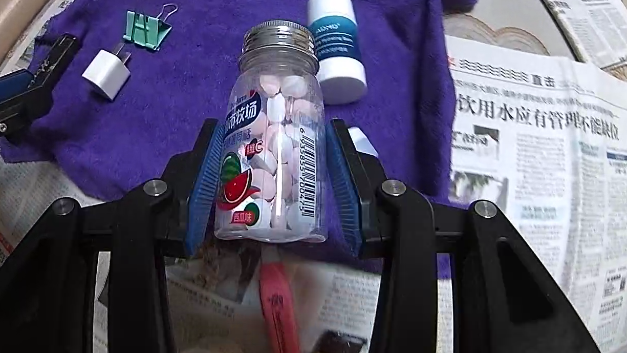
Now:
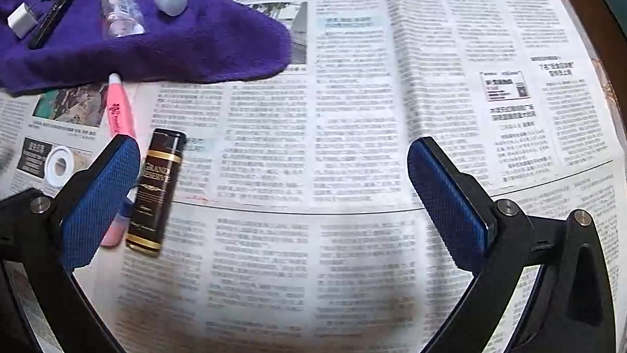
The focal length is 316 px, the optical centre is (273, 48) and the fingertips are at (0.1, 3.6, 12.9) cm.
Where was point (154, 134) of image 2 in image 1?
[326, 335]
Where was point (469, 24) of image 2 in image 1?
[614, 217]
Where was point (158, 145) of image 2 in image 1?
[335, 352]
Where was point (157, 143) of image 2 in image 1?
[334, 350]
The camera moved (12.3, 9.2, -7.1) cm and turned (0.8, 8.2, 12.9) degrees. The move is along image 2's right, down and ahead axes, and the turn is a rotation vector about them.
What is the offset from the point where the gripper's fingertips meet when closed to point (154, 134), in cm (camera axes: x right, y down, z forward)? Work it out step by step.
In image 1: (326, 335)
Lens distortion: too large to triangulate
Depth by eye ≈ 18.4 cm
Right of the camera ≈ -7.5 cm
Down from the camera ≈ 5.4 cm
From the fingertips = (right, down, depth) − fingertips = (-7.5, 5.4, 18.4) − (0.1, 3.6, 12.9) = (-7.6, 1.8, 5.5) cm
If I closed now, would that point be between the fingertips? no
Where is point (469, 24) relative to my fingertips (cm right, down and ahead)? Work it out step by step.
In image 1: (614, 217)
Lens distortion: too large to triangulate
Depth by eye ≈ 20.9 cm
Right of the camera ≈ 15.1 cm
Down from the camera ≈ -1.8 cm
From the fingertips = (right, down, depth) − fingertips = (15.1, -1.8, 20.9) − (0.1, 3.6, 12.9) = (15.0, -5.4, 8.0) cm
If I closed now, would that point be between the fingertips? no
